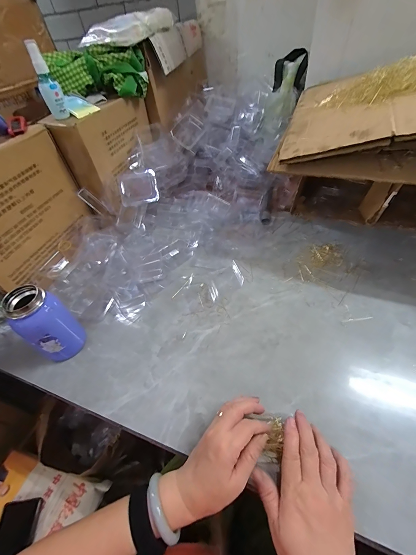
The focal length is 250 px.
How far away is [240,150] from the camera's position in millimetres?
664

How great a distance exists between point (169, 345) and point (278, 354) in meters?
0.19

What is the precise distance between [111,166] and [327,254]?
1.837ft

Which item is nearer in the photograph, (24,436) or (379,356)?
(379,356)

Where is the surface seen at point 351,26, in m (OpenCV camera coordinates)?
(0.352, -0.615, 0.609)

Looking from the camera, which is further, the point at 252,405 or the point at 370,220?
the point at 370,220

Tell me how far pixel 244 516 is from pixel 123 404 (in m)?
0.31

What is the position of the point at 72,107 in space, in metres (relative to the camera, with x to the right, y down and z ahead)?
(-0.298, -0.372, 0.545)

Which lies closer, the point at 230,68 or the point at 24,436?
the point at 24,436

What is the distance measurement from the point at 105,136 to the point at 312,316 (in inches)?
23.73

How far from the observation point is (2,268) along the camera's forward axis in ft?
1.57

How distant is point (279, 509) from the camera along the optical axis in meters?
0.27

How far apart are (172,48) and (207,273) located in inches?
24.89

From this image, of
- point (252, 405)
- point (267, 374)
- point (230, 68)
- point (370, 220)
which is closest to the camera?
point (252, 405)

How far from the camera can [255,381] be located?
39.8cm

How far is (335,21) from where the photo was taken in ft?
2.02

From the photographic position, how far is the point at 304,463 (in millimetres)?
292

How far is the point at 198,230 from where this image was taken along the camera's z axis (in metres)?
0.66

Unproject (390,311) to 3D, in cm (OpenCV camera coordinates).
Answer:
(33.5, 6.2, 45.6)

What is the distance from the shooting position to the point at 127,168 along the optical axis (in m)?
0.66

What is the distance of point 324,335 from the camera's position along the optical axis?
17.14 inches

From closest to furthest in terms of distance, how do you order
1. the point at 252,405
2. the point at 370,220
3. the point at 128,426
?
the point at 252,405 → the point at 128,426 → the point at 370,220

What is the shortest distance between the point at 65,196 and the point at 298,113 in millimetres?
570
